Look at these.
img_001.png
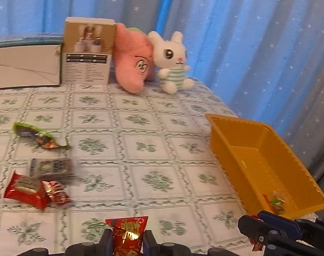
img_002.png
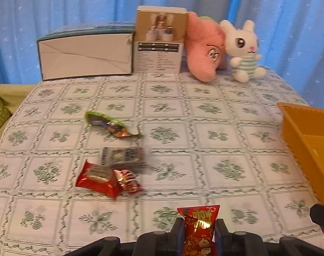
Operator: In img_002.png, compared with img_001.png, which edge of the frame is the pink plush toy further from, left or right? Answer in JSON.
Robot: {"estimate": "left"}
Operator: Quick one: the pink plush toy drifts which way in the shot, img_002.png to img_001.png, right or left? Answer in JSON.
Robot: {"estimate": "left"}
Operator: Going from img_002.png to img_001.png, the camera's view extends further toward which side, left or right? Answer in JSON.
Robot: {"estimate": "right"}
